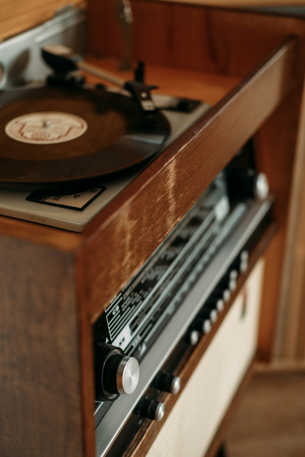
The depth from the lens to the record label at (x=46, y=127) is 87.4 cm.
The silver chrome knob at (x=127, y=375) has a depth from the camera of 75.2 cm.
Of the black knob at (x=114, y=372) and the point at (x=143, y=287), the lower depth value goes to the black knob at (x=114, y=372).
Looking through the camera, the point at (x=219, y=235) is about 110.1 cm away.
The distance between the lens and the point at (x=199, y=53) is 120.0 cm.
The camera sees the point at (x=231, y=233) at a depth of 114.1 cm.
